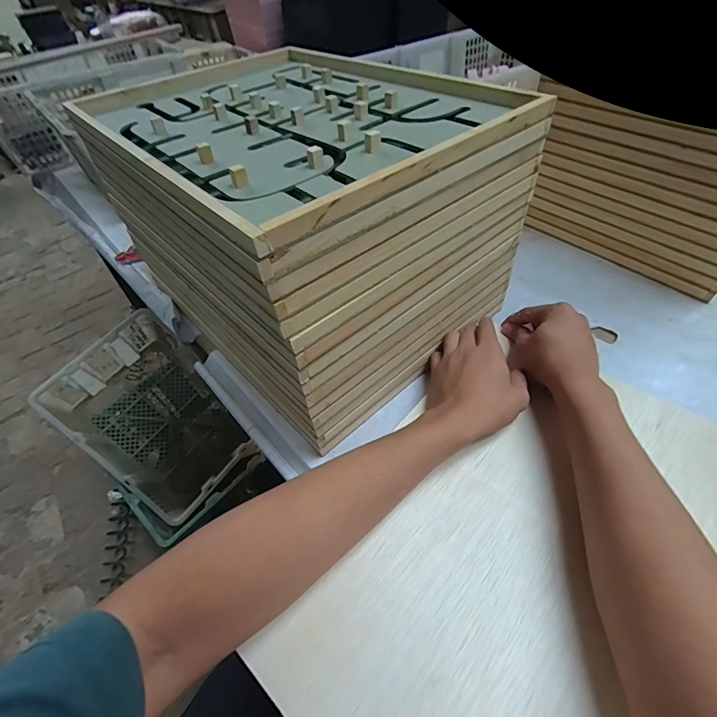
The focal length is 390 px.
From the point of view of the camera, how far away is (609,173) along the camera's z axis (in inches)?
20.17

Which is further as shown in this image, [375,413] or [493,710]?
[375,413]

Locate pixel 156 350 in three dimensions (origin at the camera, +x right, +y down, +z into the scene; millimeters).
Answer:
(-644, -25, 1257)

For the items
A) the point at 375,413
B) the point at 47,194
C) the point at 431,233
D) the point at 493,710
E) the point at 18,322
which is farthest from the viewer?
the point at 18,322

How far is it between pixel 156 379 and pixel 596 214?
1.196 m

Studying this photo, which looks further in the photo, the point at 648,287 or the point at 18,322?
the point at 18,322

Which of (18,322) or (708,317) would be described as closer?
(708,317)

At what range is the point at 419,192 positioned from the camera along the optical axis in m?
0.282

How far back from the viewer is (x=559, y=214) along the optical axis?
584mm

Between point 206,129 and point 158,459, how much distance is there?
1071 millimetres

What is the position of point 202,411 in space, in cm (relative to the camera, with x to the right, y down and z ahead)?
(-49.0, 16.6, 124.5)

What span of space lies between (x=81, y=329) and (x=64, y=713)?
2039mm

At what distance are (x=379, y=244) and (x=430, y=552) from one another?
0.776 feet

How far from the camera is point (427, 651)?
263 millimetres

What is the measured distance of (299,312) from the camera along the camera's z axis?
266mm

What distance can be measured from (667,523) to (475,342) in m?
0.206

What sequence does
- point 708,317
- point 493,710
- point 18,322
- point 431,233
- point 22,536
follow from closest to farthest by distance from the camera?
point 493,710
point 431,233
point 708,317
point 22,536
point 18,322

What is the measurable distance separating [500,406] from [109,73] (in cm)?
108.0

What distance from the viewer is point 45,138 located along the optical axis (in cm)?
93.3

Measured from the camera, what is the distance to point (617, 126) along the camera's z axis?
0.479 m

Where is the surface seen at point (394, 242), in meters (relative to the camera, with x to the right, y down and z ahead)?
(0.027, -0.086, 0.293)

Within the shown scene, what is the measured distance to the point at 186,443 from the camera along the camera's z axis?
1232 mm

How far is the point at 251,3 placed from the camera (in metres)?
0.971
